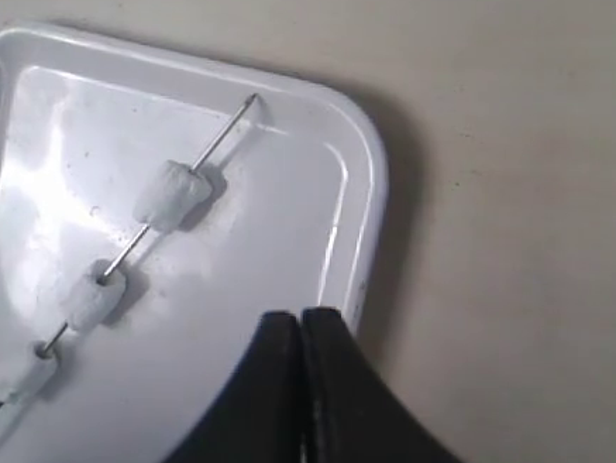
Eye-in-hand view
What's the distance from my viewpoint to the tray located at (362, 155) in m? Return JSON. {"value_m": 0.231}
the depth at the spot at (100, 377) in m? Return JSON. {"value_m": 0.291}
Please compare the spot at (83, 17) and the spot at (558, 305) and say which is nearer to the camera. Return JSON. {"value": "spot at (558, 305)"}
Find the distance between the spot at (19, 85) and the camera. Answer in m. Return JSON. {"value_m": 0.298}
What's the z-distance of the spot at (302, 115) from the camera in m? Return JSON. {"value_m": 0.241}
